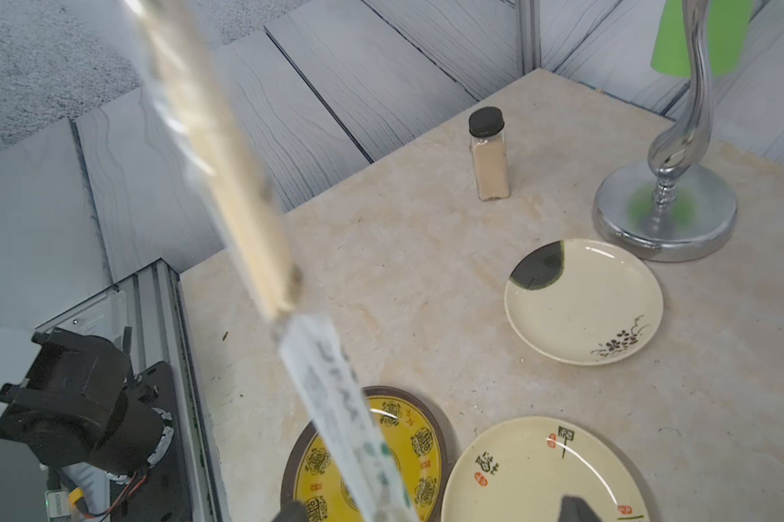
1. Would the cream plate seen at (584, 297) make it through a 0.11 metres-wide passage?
no
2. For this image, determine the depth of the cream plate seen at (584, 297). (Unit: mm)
about 426 millimetres
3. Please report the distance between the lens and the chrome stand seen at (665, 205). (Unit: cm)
about 45.4 centimetres
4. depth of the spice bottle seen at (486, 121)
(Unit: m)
about 0.490 metres
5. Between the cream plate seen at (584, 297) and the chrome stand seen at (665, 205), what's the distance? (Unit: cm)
about 13.9 centimetres
